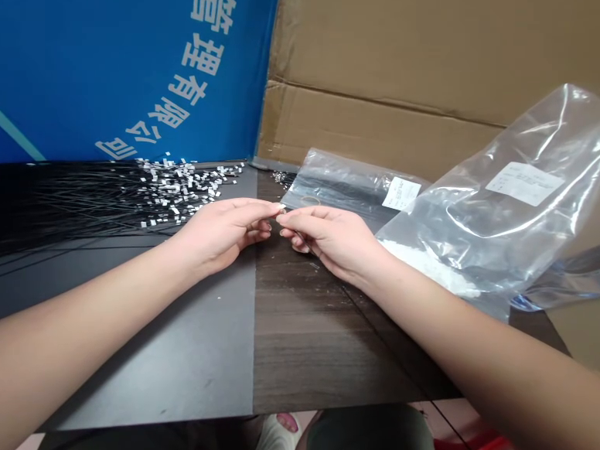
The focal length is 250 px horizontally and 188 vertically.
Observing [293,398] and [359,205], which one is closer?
[293,398]

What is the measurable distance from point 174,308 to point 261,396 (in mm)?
129

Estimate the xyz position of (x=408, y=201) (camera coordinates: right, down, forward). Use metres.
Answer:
(0.178, -0.051, 0.421)

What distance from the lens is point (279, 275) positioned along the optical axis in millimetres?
302

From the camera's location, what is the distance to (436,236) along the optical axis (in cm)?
37.0

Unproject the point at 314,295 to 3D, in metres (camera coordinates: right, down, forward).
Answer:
(0.016, 0.109, 0.289)

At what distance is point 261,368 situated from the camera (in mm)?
221

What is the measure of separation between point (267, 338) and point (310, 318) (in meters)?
0.054

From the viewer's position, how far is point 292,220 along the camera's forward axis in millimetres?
267

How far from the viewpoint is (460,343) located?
22.4 centimetres

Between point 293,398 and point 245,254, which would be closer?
point 293,398

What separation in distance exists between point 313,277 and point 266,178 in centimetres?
26.5

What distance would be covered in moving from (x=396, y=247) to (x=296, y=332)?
0.211 metres

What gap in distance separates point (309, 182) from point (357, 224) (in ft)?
0.613

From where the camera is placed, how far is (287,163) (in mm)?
455

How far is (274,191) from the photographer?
0.428 m

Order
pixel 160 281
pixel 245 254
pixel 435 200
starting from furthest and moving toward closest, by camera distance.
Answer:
pixel 435 200, pixel 245 254, pixel 160 281

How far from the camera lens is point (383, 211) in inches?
16.49

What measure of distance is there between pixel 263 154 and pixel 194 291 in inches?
12.51

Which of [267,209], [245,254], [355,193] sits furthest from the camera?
[355,193]

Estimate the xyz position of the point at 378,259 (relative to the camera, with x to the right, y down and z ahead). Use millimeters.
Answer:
(76, 44, 242)

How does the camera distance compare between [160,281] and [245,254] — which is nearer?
[160,281]

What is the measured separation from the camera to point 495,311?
1.060ft
